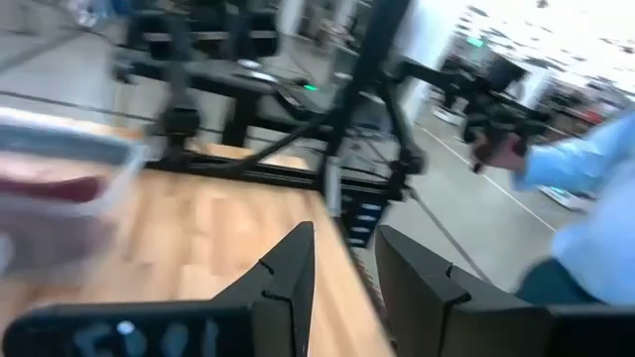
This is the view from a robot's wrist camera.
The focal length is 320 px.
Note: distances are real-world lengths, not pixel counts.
[request] How far is it from the spot at x=205, y=70 over to the spot at x=425, y=340?
[reply] I'd say 49.9 cm.
[request] What is the distance between the camera and the spot at x=431, y=291?
[reply] Depth: 6.7 cm.
[request] What depth does the camera see the spot at x=83, y=300 at?
[reply] It's roughly 45.7 cm from the lens.
[request] How much distance separates the camera from the spot at x=205, y=70?
[reply] Around 48.2 cm.
[request] Depth reading at the spot at x=164, y=169?
[reply] The spot at x=164, y=169 sits about 82.4 cm away.
